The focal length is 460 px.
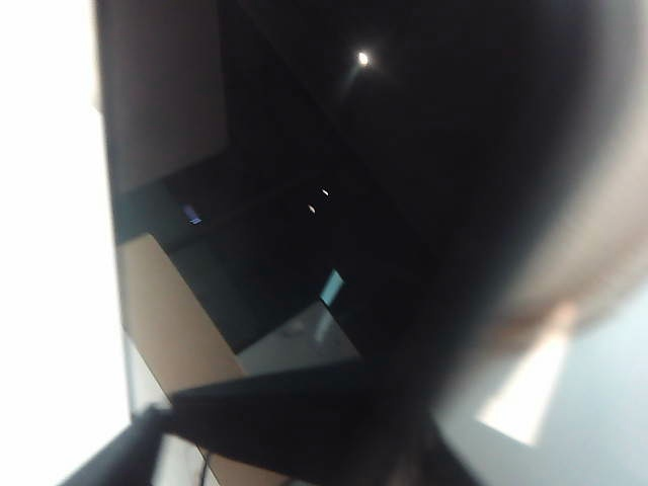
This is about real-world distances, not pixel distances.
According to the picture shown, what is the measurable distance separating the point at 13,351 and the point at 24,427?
4.6cm

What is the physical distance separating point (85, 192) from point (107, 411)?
0.340 ft

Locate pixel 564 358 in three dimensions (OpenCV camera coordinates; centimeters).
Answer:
(4.7, 2.3, 9.2)

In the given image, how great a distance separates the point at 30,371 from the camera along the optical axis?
26.5cm

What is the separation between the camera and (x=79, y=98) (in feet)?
0.77

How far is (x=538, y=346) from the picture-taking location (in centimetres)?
9.5

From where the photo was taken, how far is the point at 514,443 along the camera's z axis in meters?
0.10

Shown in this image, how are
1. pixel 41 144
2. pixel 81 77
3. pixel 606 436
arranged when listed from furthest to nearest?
pixel 41 144, pixel 81 77, pixel 606 436

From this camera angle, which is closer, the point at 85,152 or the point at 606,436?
the point at 606,436

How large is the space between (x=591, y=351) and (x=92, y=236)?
0.21 metres

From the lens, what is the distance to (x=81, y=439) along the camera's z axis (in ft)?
0.73

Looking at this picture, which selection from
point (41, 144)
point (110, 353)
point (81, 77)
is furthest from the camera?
point (41, 144)

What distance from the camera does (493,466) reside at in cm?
10.0

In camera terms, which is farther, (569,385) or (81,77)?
(81,77)

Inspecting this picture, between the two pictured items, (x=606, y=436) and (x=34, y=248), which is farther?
(x=34, y=248)

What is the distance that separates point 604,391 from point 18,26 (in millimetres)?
365

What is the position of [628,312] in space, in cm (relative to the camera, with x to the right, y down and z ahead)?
(5.5, 1.3, 8.5)

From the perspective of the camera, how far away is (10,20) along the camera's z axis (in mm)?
304

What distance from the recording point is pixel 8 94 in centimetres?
30.2

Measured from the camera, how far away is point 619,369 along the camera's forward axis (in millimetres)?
85

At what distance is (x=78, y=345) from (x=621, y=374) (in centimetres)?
22.8

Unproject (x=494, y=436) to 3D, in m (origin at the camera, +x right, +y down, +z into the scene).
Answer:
(0.036, 0.042, 0.100)

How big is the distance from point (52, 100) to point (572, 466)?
0.941ft
